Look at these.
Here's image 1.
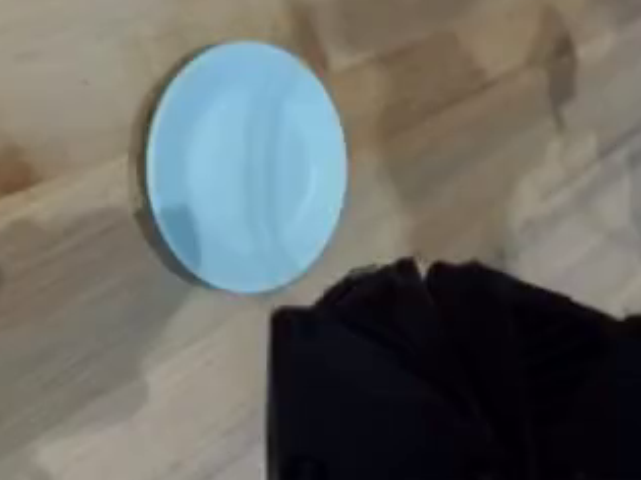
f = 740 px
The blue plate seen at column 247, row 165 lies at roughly 33.8 cm from the camera.
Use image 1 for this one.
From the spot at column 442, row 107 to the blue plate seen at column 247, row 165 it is 15.4 cm.
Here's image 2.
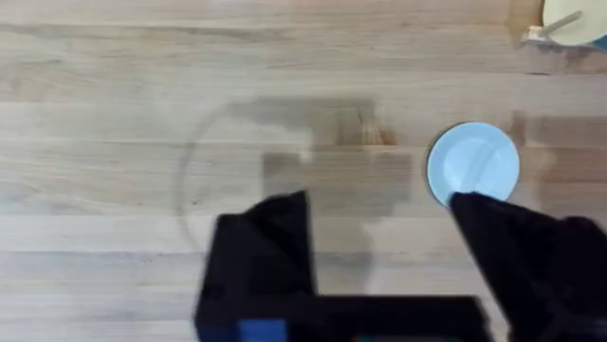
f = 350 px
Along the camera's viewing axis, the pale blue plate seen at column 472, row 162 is 43.2 cm out.
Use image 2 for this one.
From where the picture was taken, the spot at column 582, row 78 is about 43.0 cm away.
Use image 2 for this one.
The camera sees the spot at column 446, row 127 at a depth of 43.2 cm.
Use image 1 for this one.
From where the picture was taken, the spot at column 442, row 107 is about 44.2 cm away.
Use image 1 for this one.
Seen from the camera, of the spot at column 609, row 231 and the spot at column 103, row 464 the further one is the spot at column 609, row 231.
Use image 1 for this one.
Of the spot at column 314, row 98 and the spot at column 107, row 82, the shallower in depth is the spot at column 107, row 82.
